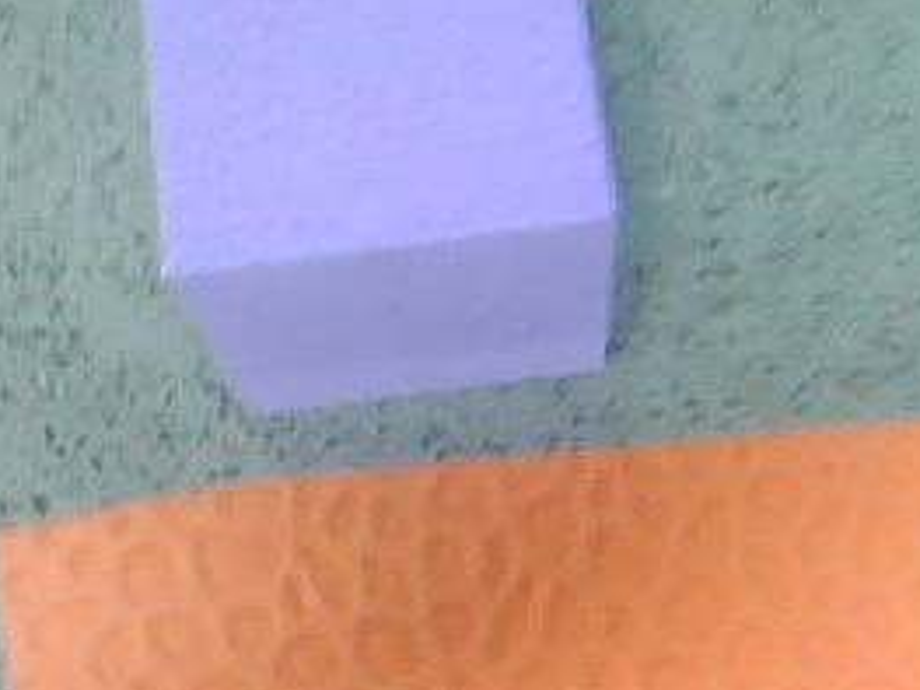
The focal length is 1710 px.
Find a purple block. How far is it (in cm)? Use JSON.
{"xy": [386, 176], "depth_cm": 22.6}
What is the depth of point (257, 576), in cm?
10.3
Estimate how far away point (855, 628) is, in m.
0.105
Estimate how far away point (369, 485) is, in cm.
10.4
